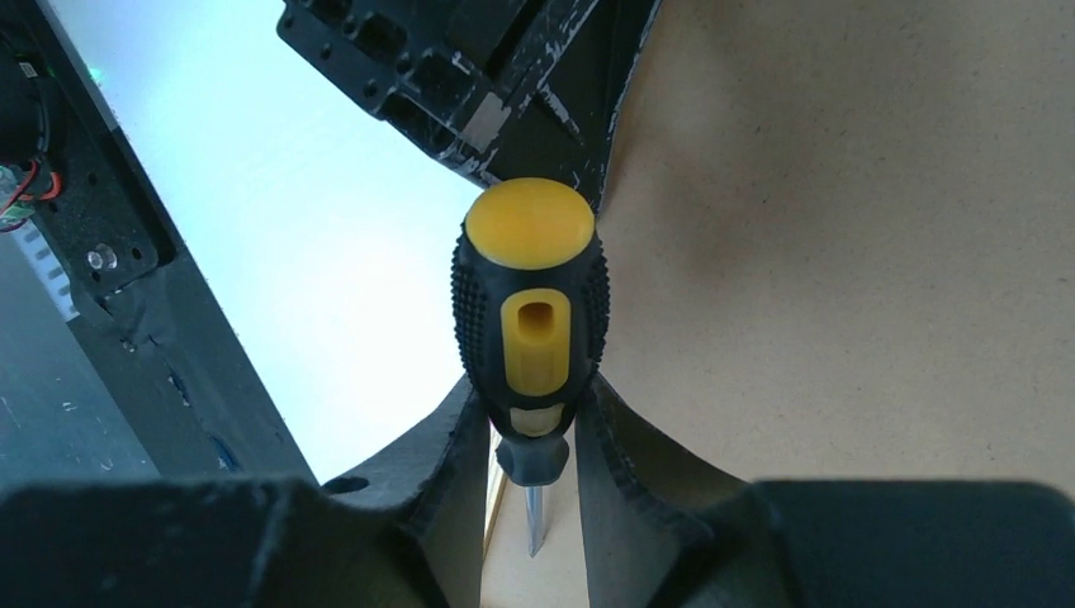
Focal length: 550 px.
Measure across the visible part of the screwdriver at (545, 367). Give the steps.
Physical size: about 2.6 cm
Endpoints: (464, 367), (596, 367)
Size in pixels = 596 - 464 = 132 px
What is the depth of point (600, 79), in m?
0.147
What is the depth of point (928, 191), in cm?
15.6
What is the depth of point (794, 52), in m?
0.155
